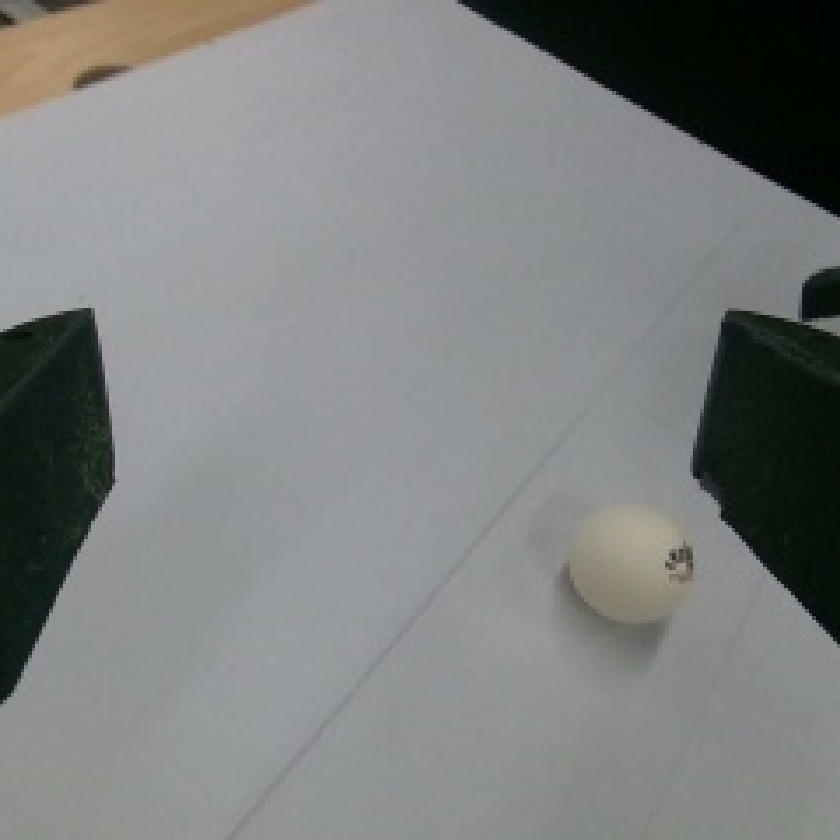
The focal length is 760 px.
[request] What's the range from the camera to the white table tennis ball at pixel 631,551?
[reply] Depth: 24 centimeters.
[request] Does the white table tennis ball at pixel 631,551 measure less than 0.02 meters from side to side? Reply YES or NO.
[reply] NO.
